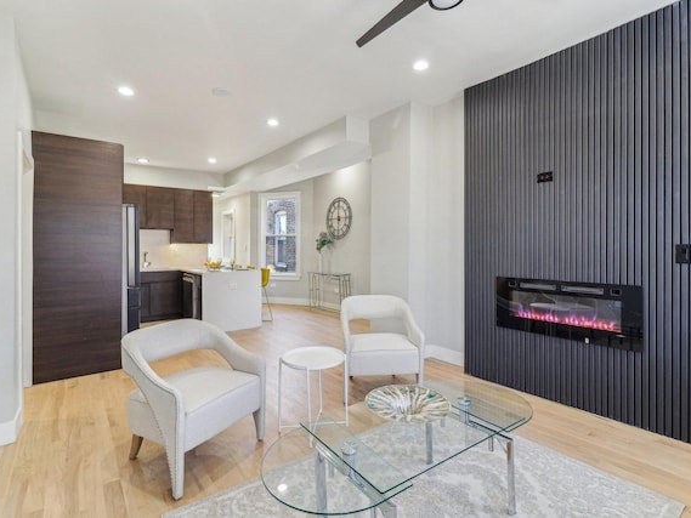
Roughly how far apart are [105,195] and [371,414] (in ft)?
11.1

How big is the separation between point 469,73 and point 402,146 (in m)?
0.97

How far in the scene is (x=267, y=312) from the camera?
23.4 ft

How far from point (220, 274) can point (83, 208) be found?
85.0 inches

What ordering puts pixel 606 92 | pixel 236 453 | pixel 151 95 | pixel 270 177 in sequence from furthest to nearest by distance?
pixel 270 177 → pixel 151 95 → pixel 606 92 → pixel 236 453

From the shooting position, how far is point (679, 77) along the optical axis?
8.00ft

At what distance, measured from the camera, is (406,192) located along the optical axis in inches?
162

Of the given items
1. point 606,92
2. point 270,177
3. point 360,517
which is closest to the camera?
point 360,517

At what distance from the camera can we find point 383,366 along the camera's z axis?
3.04 meters

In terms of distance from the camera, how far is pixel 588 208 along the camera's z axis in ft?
9.46

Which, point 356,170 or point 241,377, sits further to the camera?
point 356,170

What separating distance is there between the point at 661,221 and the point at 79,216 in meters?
4.68

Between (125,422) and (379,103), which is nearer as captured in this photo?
(125,422)

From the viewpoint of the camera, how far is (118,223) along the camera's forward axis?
12.7 feet

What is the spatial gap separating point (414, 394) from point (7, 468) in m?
2.28

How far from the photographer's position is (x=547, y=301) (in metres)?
3.14

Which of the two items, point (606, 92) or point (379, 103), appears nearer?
point (606, 92)

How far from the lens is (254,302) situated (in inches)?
233

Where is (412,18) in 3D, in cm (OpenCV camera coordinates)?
(45, -163, 265)

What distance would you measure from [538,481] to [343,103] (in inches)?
145

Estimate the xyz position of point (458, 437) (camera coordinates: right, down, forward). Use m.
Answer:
(0.52, 0.82, 1.79)

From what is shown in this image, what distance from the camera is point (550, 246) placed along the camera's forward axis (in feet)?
10.2

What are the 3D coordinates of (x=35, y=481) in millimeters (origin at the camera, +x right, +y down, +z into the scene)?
(-1629, 1169, 2038)
